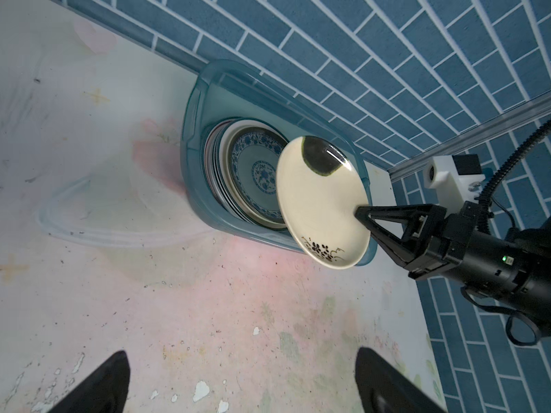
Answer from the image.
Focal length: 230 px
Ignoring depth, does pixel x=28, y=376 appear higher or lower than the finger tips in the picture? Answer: Lower.
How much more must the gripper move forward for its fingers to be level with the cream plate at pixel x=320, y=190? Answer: 22.3 centimetres.
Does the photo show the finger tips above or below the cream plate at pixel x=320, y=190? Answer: Below.
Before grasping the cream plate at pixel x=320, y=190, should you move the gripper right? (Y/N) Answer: Y
